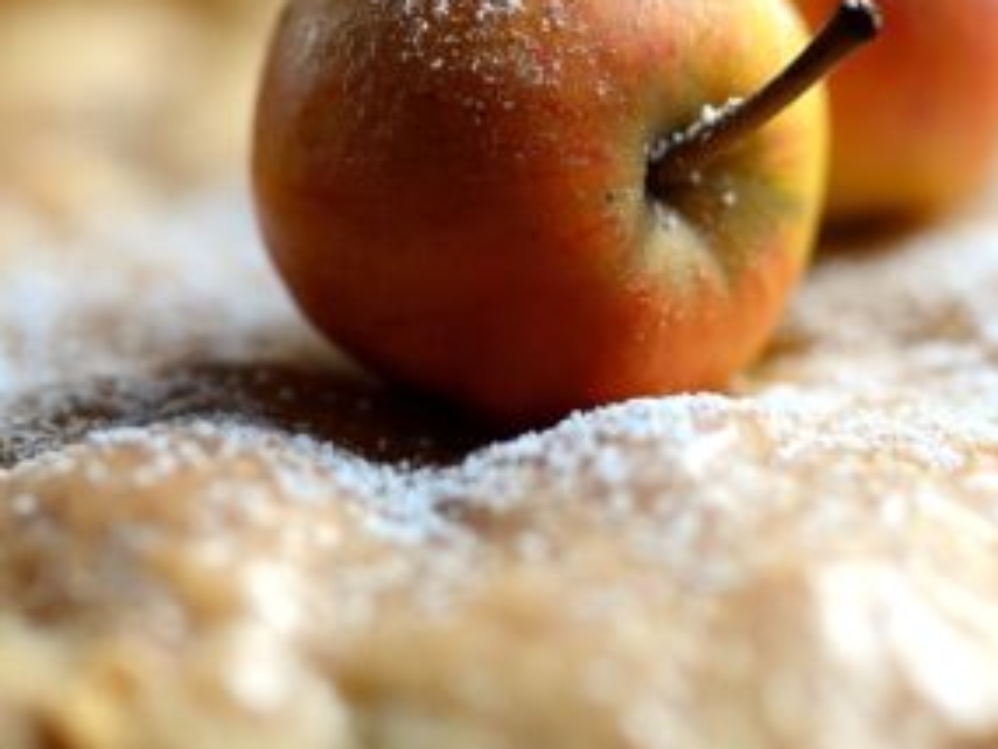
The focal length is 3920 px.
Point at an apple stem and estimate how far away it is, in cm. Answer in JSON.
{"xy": [765, 96], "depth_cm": 28.3}
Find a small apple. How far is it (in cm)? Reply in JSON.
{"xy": [541, 138], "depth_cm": 28.2}
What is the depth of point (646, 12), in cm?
28.8
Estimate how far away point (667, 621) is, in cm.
25.6
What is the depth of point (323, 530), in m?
0.269
